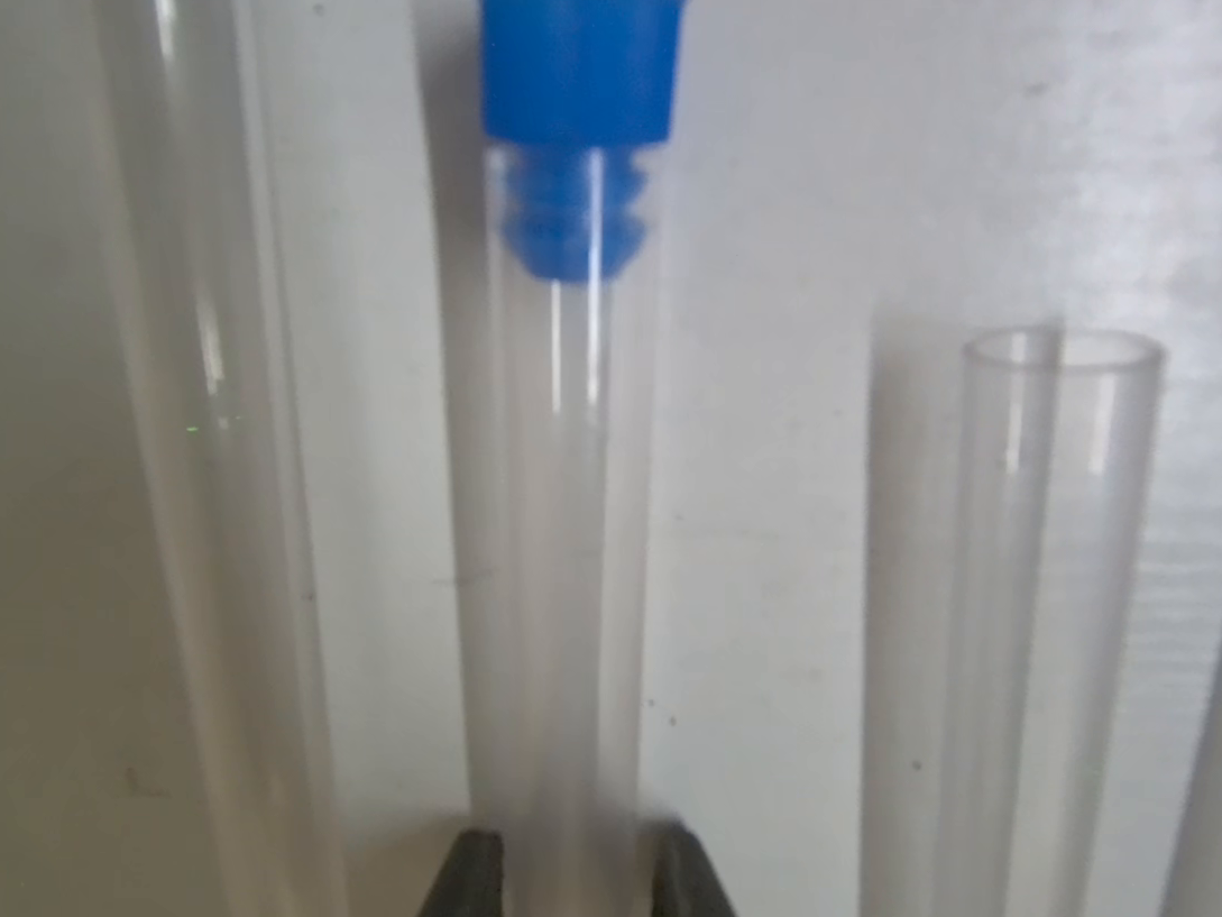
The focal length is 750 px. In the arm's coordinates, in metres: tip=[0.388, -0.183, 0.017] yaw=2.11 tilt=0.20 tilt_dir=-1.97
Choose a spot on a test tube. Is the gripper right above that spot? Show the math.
Test tube: pixel (607, 141)
Where the gripper would land: (580, 872)
Error right in the picture ≈ 0.004 m
Error up in the picture ≈ 0.080 m
Picture right, in the arm's axes = (cos(yaw), sin(yaw)) = (cos(2.11), sin(2.11)) = (-0.513, 0.858)
Picture up, in the arm's axes = (-sin(yaw), cos(yaw)) = (-0.858, -0.513)
Move = error right × picture right + error up × picture up = 0.004 × (-0.513, 0.858) + 0.080 × (-0.858, -0.513) = (-0.071, -0.038) m
Goal = tip + move = (0.388, -0.183) + (-0.071, -0.038) = (0.317, -0.221) m
Distance to move = √((-0.071)² + (-0.038)²) = 0.081 m
Lined up (within 0.02 m)? 0.081 ≥ 0.02, so no
